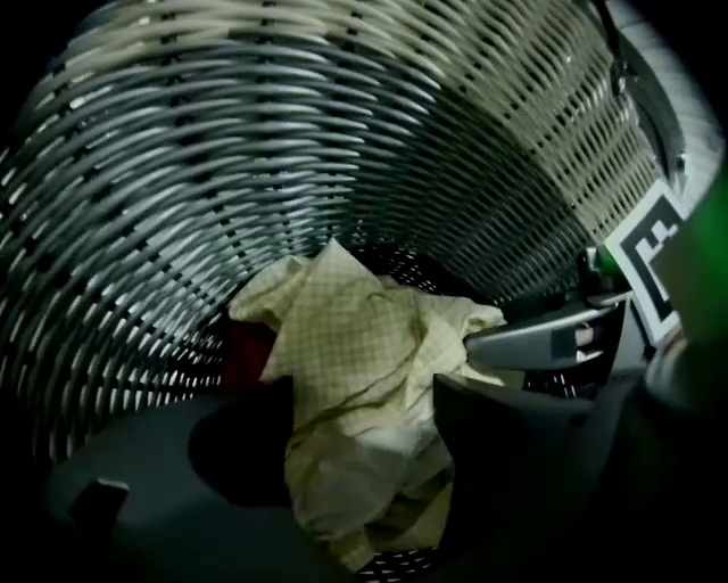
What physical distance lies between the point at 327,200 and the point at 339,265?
0.048m

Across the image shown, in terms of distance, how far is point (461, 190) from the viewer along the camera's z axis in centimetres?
12.4

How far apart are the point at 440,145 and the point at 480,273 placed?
154 mm

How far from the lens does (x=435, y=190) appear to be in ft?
0.419

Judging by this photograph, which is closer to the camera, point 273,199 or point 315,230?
point 273,199

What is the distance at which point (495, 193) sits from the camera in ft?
0.380

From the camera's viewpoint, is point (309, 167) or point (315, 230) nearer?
point (309, 167)

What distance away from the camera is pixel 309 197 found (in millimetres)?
100

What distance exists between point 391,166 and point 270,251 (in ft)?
0.344

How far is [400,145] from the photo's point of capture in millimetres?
89

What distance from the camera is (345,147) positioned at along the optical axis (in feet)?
0.265

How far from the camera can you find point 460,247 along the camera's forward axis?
17.7 cm

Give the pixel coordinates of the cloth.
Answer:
(340, 342)

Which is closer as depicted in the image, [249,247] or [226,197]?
[226,197]

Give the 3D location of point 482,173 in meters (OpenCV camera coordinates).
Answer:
(0.095, -0.097, 0.105)

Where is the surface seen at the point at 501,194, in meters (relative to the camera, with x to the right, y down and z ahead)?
(0.120, -0.088, 0.115)

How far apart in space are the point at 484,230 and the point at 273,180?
7.35 inches

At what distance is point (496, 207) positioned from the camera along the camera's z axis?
126 mm

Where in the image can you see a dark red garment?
(240,355)
